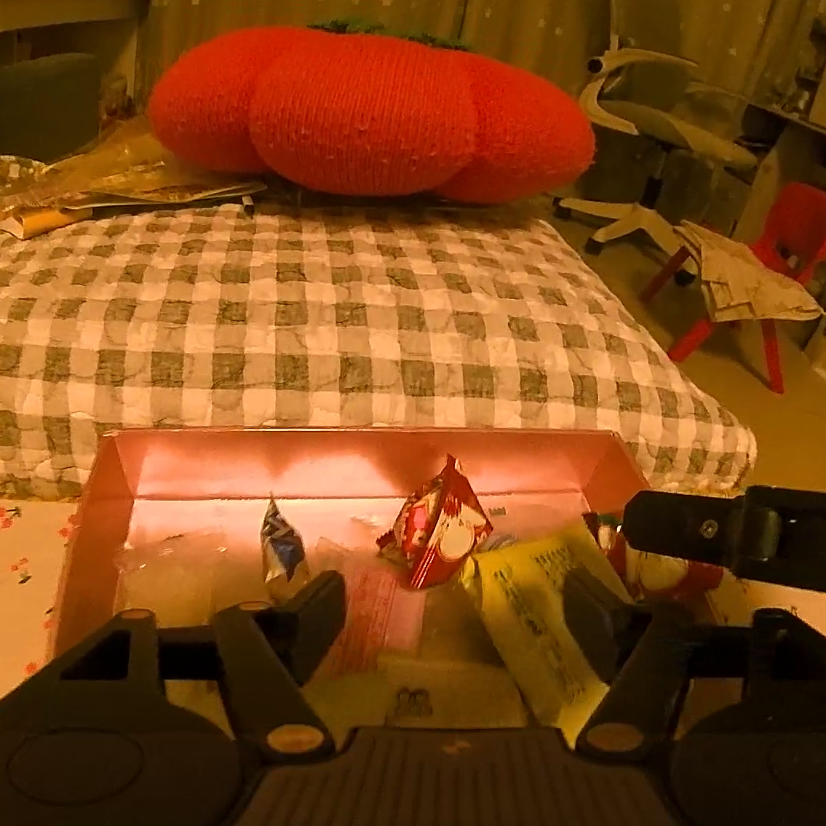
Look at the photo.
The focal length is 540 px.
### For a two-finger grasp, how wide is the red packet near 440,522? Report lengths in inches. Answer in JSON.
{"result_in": 1.5}

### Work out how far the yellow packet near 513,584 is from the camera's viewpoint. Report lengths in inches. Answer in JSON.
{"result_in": 7.6}

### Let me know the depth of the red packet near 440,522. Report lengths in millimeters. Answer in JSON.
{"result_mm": 199}

